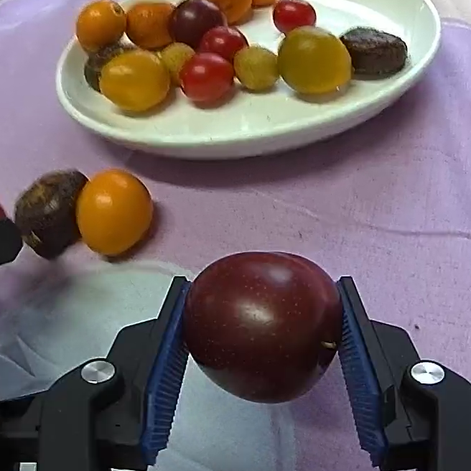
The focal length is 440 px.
Which way the dark wrinkled fruit at column 44, row 208 moves to reach the cherry tomato at column 291, row 14, left or right in the image: right.
Along the image's vertical axis, the dark wrinkled fruit at column 44, row 208 is displaced from the red tomato at column 208, row 75 in this direction: down.
The dark wrinkled fruit at column 44, row 208 is placed, relative to the red tomato at column 208, row 75, to the left in this shot.
Pushing the dark wrinkled fruit at column 44, row 208 to the cherry tomato at column 291, row 14 moves it, in depth from the camera, farther
Vertical direction in the photo, the cherry tomato at column 291, row 14 to the dark wrinkled fruit at column 44, row 208: down.
